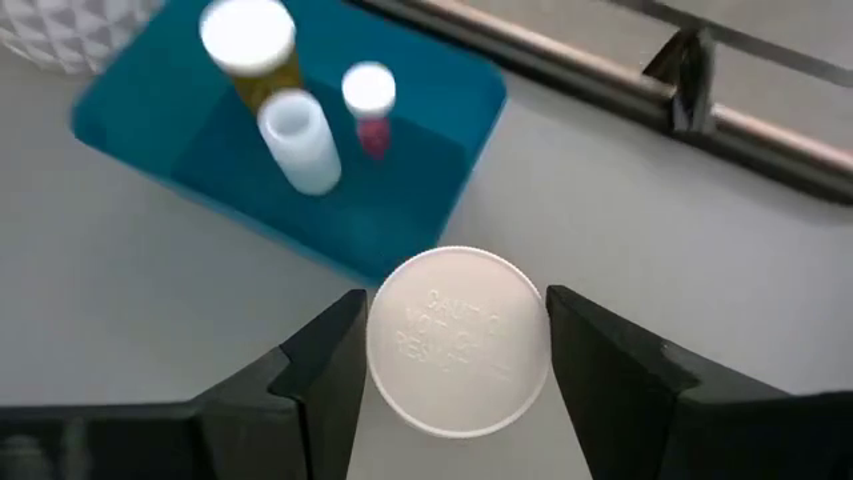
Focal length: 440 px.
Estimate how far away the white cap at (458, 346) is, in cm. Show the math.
Physical span: about 4.4 cm
Edges: (458, 247), (458, 438)
Span in the image = 438 - 247 = 191 px
Distance = focal length * physical span / span in the image = 440 * 4.4 / 191 = 10.1 cm
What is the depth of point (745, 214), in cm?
26.4
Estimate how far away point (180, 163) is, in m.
0.265
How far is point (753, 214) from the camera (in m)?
0.264
